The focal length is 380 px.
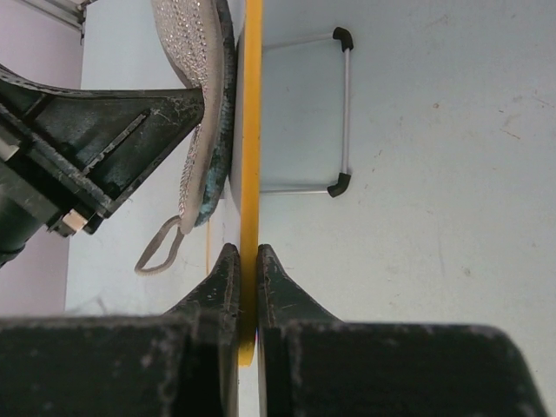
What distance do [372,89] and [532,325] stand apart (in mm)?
222

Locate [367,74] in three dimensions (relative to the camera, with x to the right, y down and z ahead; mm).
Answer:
(80, -122, 345)

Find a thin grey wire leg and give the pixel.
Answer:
(346,109)

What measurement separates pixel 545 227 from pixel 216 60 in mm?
252

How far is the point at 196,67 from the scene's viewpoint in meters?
0.19

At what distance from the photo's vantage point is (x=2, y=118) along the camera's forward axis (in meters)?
0.16

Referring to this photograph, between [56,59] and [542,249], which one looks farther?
[56,59]

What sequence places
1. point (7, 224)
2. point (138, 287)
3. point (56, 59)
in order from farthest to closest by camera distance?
point (56, 59) → point (138, 287) → point (7, 224)

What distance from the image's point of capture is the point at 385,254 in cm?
32.6

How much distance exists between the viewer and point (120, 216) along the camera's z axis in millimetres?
503

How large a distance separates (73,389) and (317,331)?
0.02m

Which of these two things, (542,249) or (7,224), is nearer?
(7,224)

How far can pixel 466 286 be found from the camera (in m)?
0.29

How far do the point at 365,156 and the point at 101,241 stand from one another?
0.39 m

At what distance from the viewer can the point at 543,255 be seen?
0.27 meters

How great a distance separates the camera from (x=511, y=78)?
29.1 cm

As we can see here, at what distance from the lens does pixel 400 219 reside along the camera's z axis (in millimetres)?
321

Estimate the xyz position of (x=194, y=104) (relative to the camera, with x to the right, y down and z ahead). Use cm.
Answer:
(-4.6, -5.6, 20.1)
